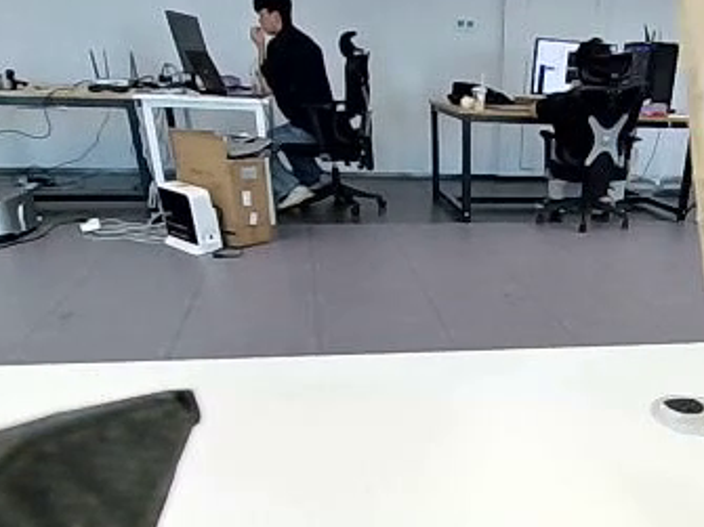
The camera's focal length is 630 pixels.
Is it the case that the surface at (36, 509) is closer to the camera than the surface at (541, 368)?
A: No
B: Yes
B: Yes

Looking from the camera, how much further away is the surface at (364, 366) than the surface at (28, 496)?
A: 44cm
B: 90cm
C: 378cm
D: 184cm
A: 44cm

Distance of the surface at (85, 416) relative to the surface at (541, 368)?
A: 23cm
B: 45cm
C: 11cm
B: 45cm

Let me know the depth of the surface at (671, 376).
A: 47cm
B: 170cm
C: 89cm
A: 47cm

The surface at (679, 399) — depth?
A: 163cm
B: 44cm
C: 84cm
B: 44cm

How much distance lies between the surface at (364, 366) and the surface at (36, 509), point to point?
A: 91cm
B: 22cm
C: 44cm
C: 44cm

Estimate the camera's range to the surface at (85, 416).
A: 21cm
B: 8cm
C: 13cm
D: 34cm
B: 8cm

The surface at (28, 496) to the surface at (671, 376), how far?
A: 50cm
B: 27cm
A: 50cm

